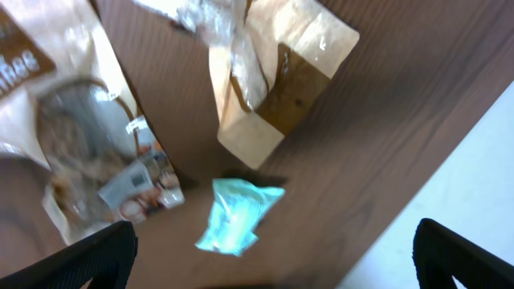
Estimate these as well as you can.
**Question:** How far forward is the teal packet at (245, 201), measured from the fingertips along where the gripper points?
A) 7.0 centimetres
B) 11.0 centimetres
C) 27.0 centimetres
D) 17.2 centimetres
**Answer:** D)

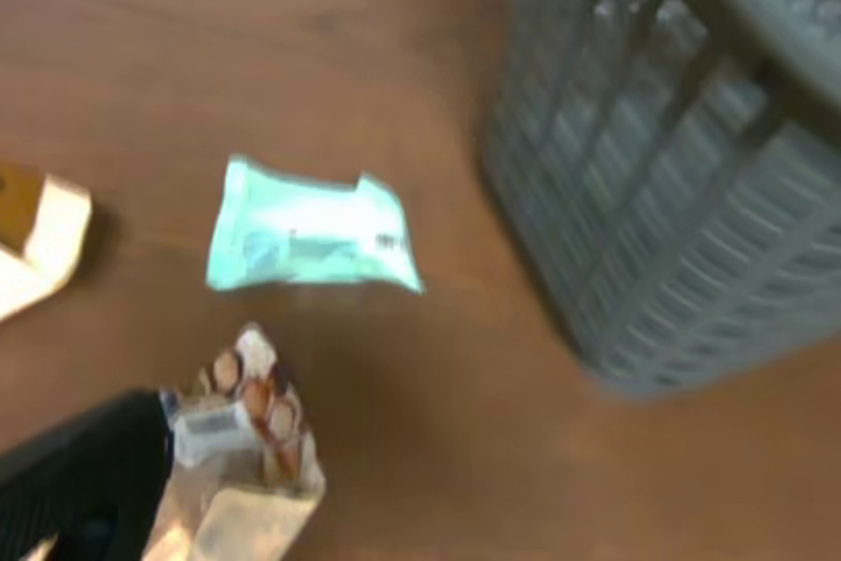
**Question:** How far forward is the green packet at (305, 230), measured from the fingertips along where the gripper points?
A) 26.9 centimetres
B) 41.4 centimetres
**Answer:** A)

